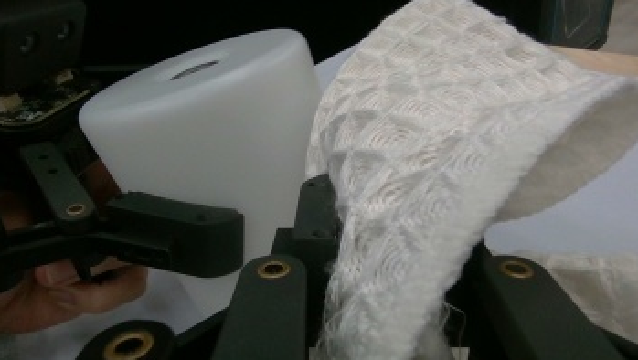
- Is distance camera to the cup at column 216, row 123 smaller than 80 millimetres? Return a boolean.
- False
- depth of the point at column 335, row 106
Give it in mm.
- It's roughly 102 millimetres from the lens.
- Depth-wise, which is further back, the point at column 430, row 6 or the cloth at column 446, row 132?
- It's the point at column 430, row 6.
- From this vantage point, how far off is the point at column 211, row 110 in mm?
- That's 122 millimetres.
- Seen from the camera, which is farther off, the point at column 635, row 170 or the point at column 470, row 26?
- the point at column 635, row 170
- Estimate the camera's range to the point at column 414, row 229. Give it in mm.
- It's 68 millimetres away.
